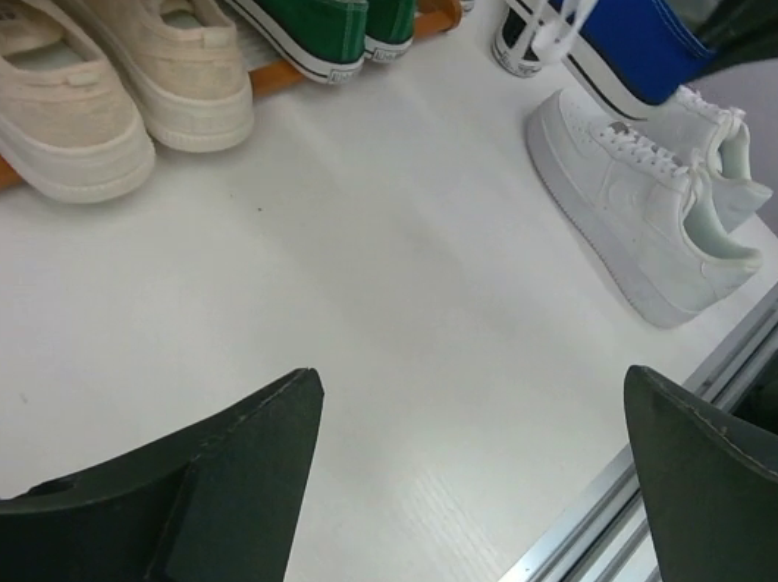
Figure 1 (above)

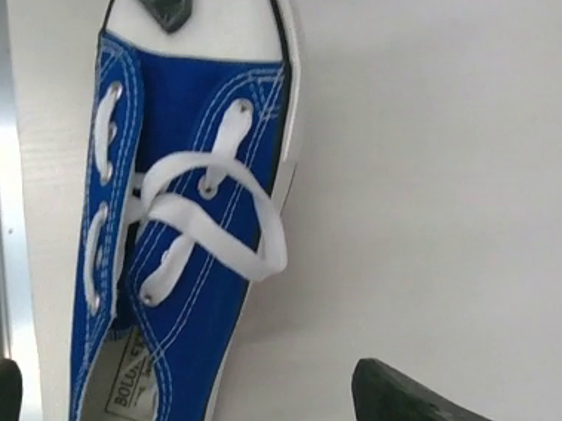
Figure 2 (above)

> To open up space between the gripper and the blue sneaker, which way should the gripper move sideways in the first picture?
left
